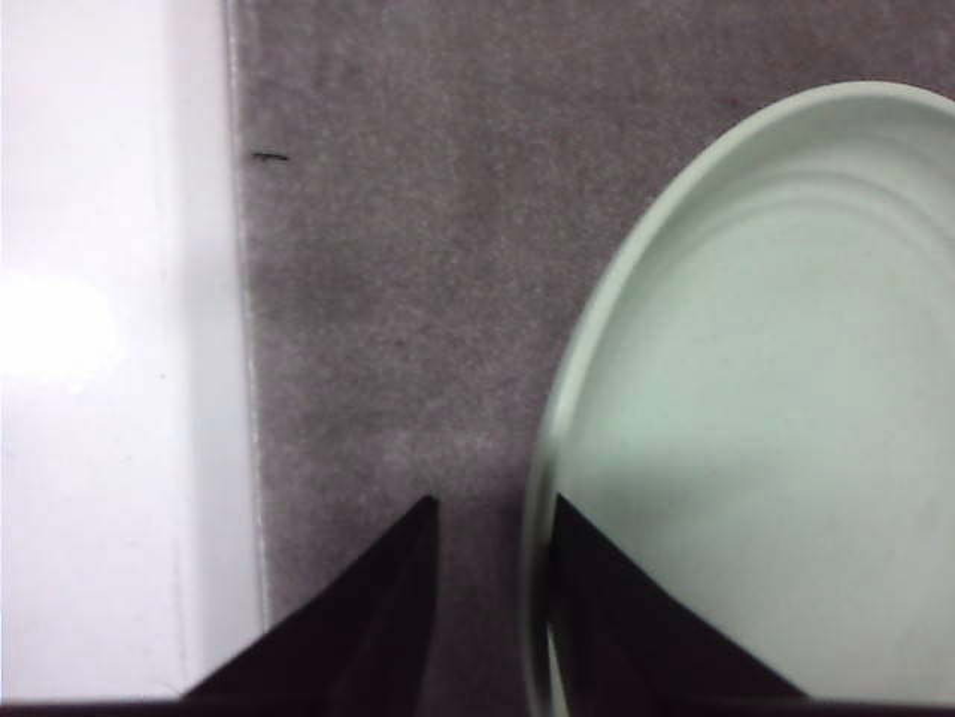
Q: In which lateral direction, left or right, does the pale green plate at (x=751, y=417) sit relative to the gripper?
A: Right!
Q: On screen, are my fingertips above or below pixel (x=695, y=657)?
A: The fingertips appear above pixel (x=695, y=657) in the frame.
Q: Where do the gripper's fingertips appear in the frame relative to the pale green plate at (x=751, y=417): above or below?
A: The gripper's fingertips appear below the pale green plate at (x=751, y=417) in the frame.
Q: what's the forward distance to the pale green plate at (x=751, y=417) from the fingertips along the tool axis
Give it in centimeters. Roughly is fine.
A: Something like 3 cm.
